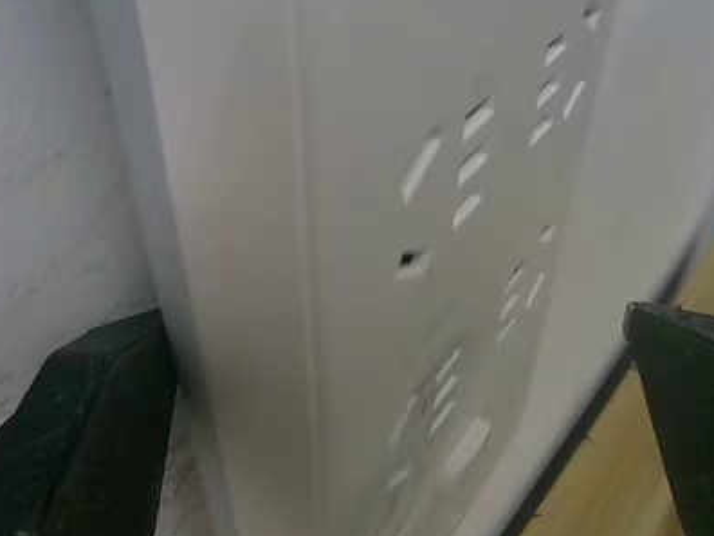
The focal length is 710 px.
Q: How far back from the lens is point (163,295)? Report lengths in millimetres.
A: Close to 87 millimetres.
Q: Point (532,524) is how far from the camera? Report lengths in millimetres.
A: Approximately 372 millimetres.
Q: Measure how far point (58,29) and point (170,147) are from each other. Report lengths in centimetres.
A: About 1.8 centimetres, straight-line.
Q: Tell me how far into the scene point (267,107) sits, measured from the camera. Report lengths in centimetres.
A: Its depth is about 6.9 centimetres.
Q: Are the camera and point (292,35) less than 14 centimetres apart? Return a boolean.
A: True
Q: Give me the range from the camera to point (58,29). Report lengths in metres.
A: Point (58,29) sits about 0.073 metres away.
